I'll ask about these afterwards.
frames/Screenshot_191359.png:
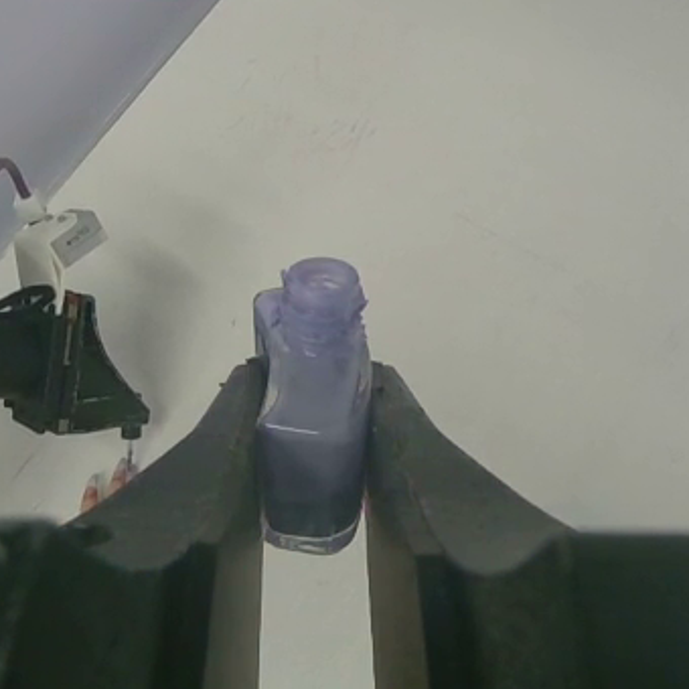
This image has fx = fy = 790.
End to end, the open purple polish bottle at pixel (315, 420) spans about 5 cm.
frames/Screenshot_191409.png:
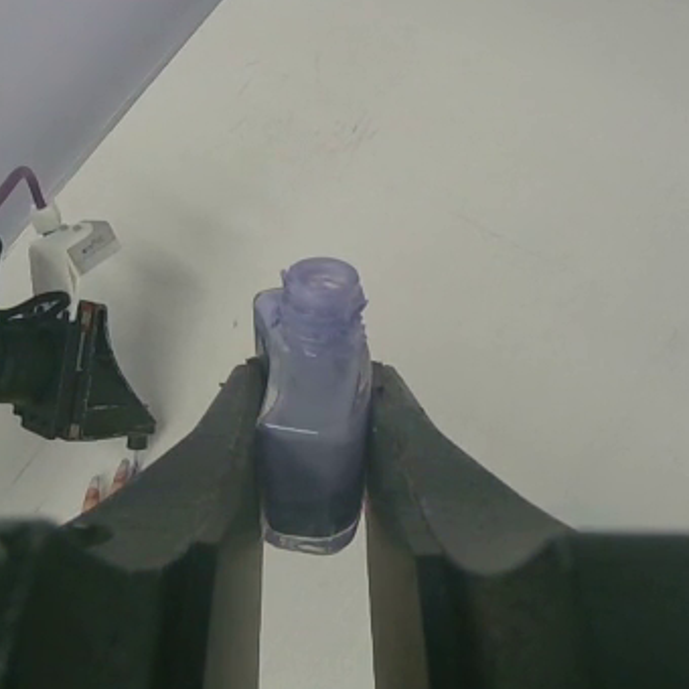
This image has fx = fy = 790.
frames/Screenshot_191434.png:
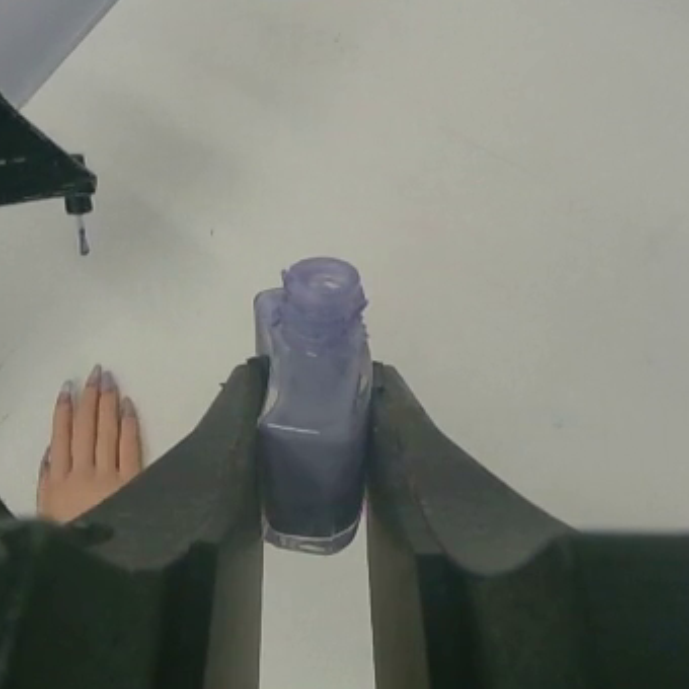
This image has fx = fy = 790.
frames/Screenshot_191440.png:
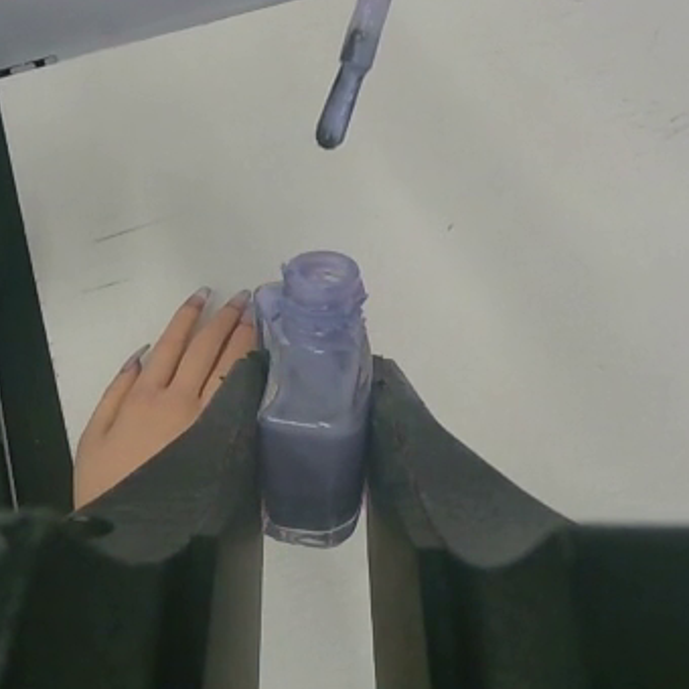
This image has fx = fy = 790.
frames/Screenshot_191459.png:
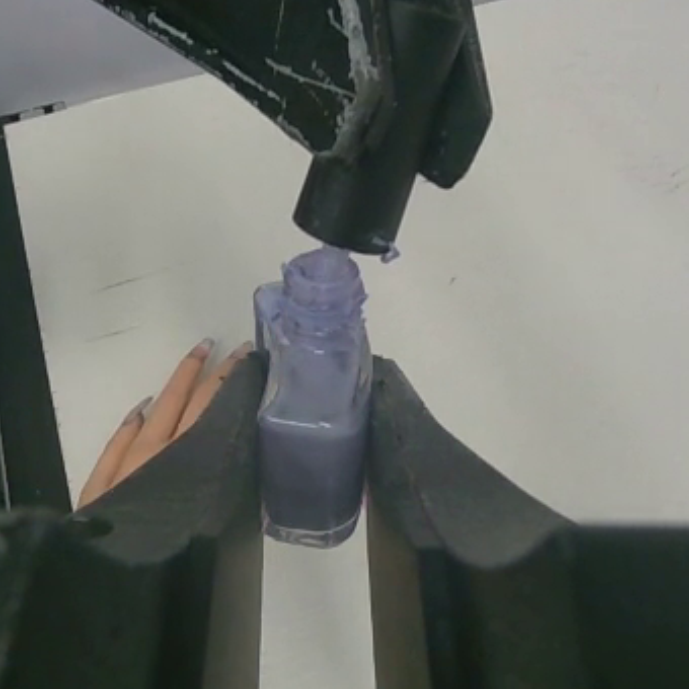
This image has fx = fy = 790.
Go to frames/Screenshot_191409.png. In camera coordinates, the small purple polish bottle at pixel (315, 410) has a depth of 12 cm.
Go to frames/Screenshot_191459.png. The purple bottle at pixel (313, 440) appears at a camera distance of 12 cm.
